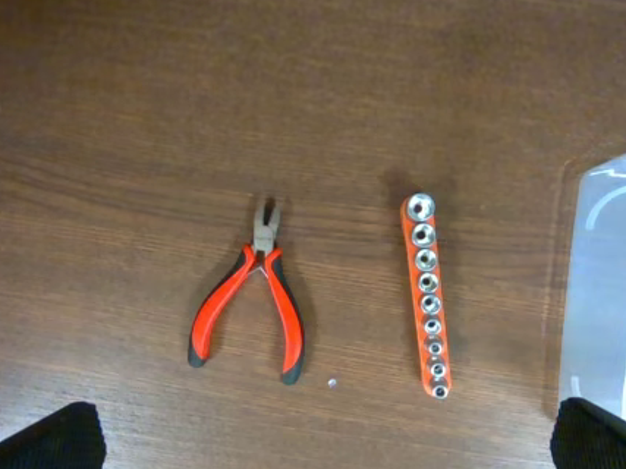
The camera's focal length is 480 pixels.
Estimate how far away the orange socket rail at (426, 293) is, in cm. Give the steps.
Real span: about 12.2 cm
Edges: (415, 194), (438, 398)
Span in the image = sqrt((438 - 415)^2 + (398 - 194)^2) = 205 px
Depth = focal length * real span / span in the image = 480 * 12.2 / 205 = 28.6 cm
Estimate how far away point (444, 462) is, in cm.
29.5
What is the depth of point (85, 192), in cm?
30.2
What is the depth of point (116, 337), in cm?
30.3
